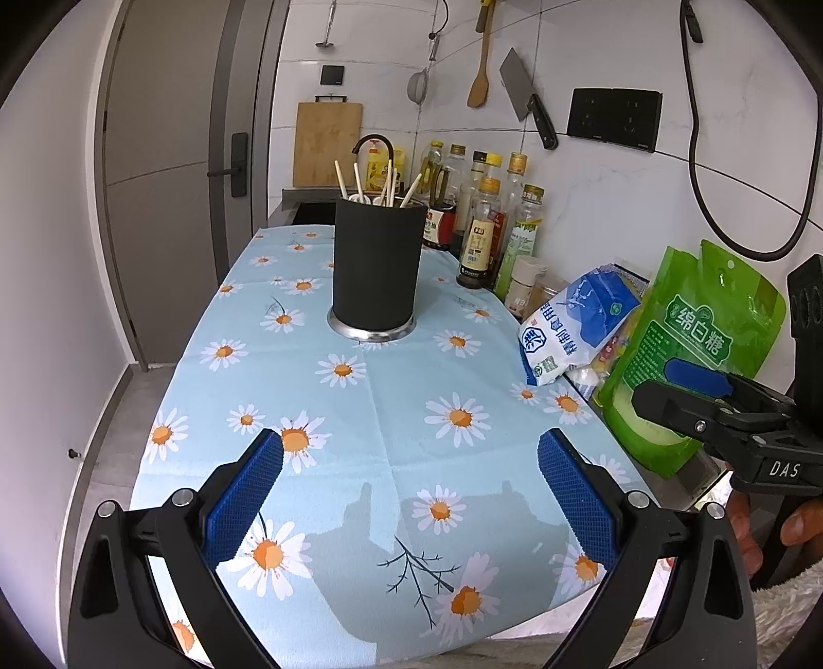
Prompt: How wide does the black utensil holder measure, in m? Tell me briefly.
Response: Just about 0.099 metres.

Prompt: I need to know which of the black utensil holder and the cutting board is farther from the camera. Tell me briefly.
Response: The cutting board, by depth.

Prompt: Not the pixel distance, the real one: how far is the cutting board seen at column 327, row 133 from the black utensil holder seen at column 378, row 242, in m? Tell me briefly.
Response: Somewhere around 1.044 metres.

